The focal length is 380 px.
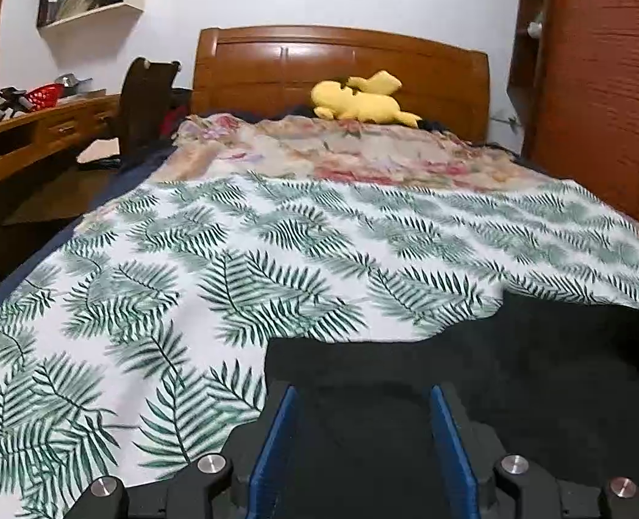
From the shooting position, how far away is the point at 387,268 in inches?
18.81

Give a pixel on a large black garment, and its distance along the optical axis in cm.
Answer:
[526, 441], 21.2 cm

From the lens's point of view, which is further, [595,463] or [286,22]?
[286,22]

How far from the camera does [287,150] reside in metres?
1.100

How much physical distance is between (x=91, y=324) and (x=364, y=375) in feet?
0.916

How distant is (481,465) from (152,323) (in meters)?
0.340

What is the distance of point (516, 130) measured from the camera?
167.4 cm

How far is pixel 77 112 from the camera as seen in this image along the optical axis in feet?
3.954

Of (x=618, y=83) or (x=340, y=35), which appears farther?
(x=340, y=35)

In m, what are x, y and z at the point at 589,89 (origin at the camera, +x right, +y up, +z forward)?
(0.942, 0.659, 1.016)

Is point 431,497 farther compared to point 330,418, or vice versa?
point 330,418

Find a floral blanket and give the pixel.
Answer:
(349, 155)

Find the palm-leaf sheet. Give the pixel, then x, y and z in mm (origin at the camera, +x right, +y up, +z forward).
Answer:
[252, 270], at (-79, -12, 442)

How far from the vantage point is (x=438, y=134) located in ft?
4.556

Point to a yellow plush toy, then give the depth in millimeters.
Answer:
[361,103], 1401 millimeters

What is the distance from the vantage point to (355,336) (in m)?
0.350

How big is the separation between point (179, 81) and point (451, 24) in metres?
1.315

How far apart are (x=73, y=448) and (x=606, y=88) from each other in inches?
60.62

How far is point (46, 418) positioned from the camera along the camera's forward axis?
0.735 feet

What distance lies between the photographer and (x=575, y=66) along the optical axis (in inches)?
42.62

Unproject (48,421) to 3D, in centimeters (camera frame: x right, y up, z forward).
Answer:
(-21.9, -11.6, 22.0)
